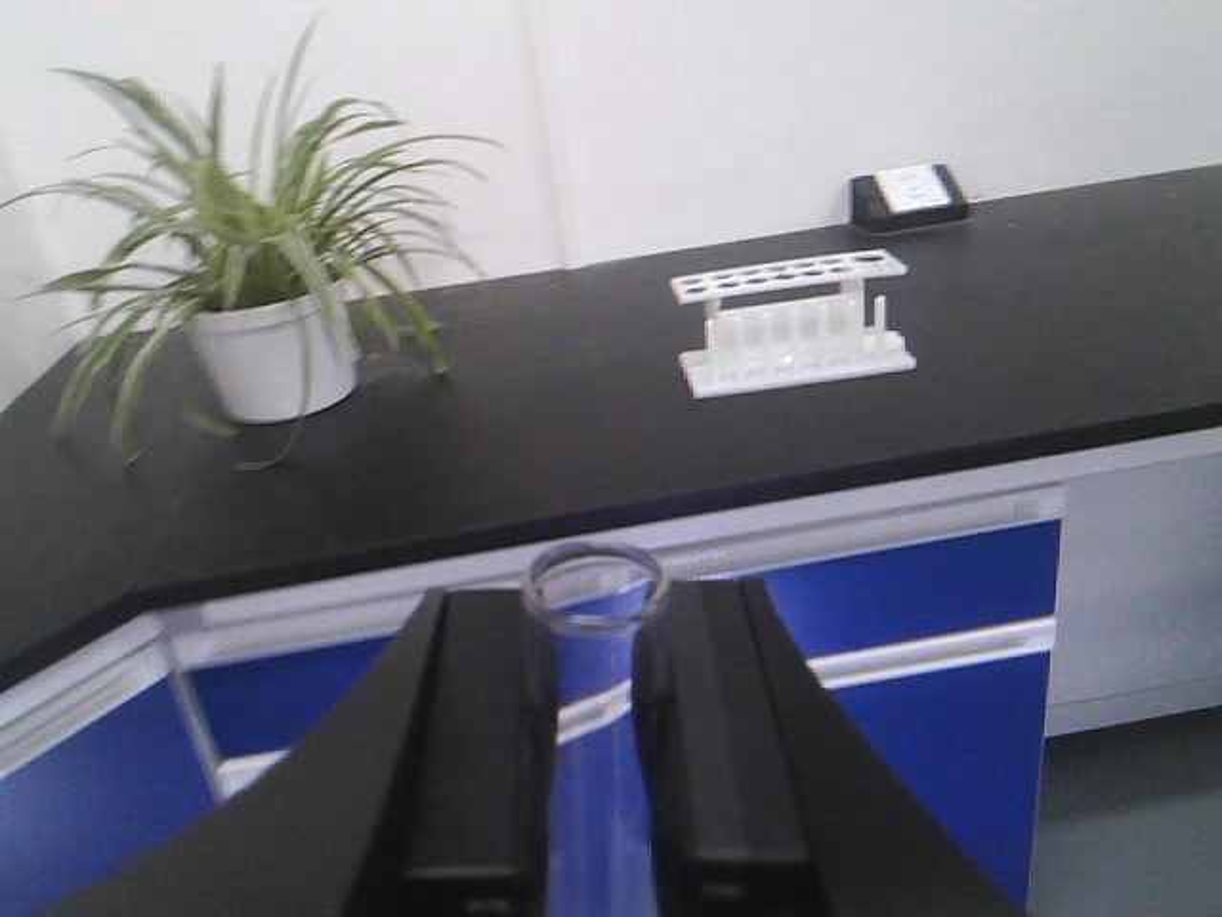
In the image, the white test-tube rack at pixel <816, 339> is, relative to the white pot at pixel <249, 348>, on the right.
Since the potted plant won't move, the white test-tube rack at pixel <816, 339> must go to the left in the image to meet it.
